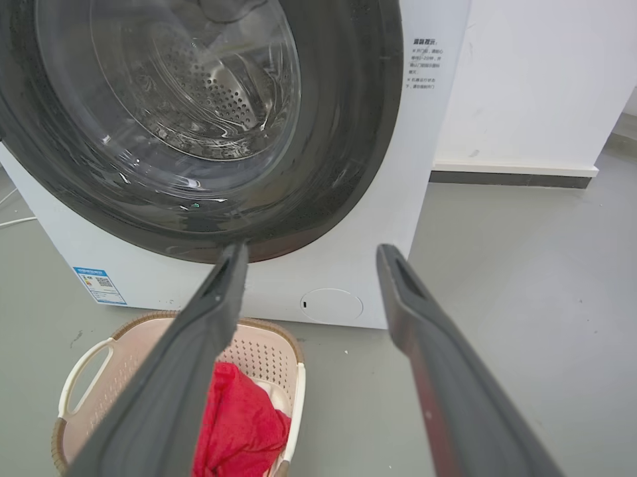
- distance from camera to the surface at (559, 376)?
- The camera is separated from the surface at (559, 376) by 23.8 inches.
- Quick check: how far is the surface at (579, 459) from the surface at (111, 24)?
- The straight-line distance between the surface at (579, 459) and the surface at (111, 24) is 35.0 inches.
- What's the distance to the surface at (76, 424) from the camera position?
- The surface at (76, 424) has a depth from the camera of 16.6 inches.
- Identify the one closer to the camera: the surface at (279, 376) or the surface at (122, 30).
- Between the surface at (279, 376) and the surface at (122, 30), the one more in the foreground is the surface at (122, 30).
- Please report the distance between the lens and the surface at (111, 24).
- The camera is separated from the surface at (111, 24) by 14.4 inches.
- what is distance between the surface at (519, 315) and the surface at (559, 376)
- The surface at (519, 315) and the surface at (559, 376) sit about 5.4 inches from each other.
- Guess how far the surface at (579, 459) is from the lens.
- The surface at (579, 459) appears at a camera distance of 19.8 inches.
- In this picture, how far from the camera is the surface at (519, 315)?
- The surface at (519, 315) lies at roughly 27.8 inches from the camera.
